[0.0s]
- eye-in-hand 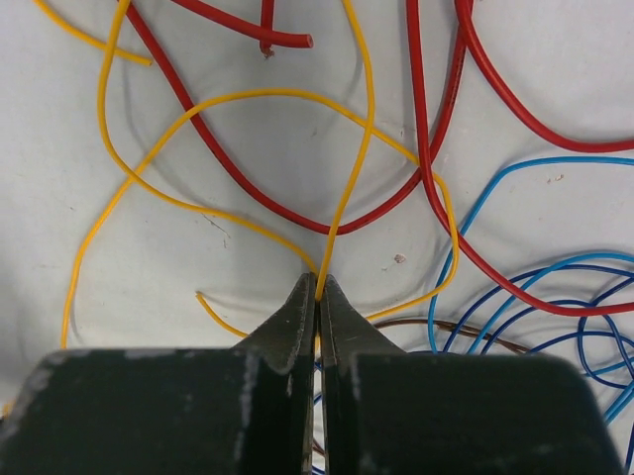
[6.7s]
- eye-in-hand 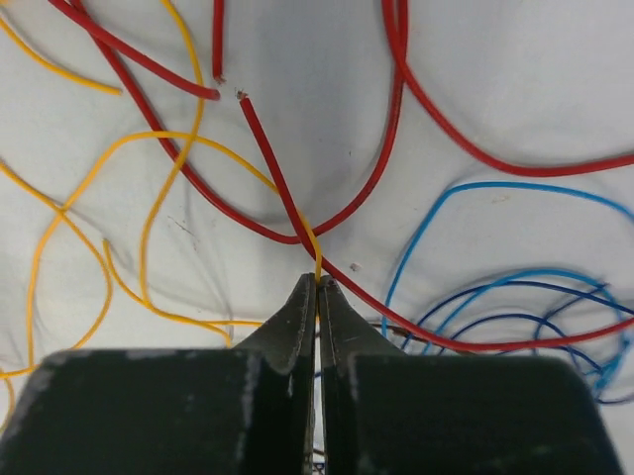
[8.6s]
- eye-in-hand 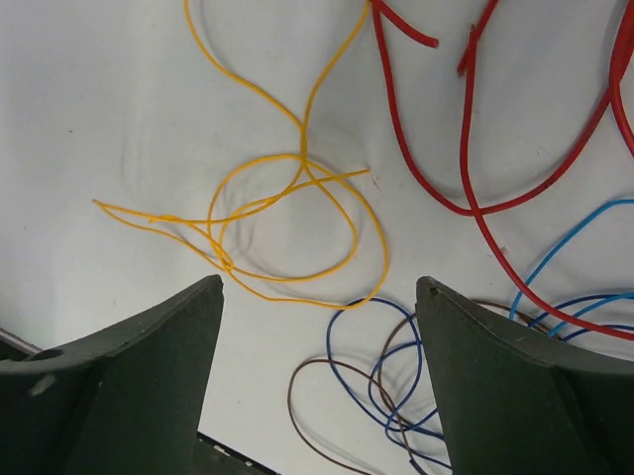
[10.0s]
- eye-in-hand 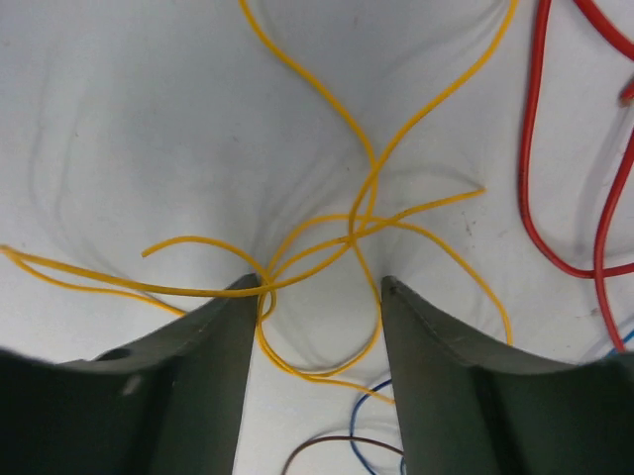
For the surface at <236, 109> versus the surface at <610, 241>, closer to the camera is the surface at <236, 109>.
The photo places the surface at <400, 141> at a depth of 13 centimetres.
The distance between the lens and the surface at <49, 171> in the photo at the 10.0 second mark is 13 centimetres.
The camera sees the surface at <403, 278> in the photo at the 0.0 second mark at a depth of 15 centimetres.
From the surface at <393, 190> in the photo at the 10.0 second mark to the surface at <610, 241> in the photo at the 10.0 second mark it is 9 centimetres.
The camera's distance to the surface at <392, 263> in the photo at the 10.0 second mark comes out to 15 centimetres.
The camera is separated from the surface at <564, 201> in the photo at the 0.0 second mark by 14 centimetres.
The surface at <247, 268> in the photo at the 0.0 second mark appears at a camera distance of 15 centimetres.
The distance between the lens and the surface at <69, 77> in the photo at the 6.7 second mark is 13 centimetres.
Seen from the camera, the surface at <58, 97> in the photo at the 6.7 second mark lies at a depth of 13 centimetres.
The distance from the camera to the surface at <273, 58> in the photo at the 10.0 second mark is 12 centimetres.
